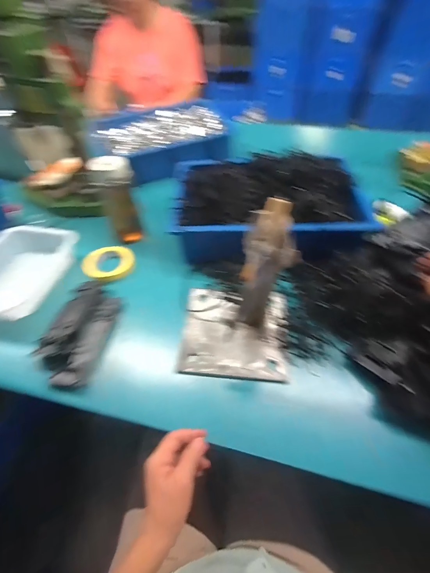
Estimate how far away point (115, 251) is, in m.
0.65
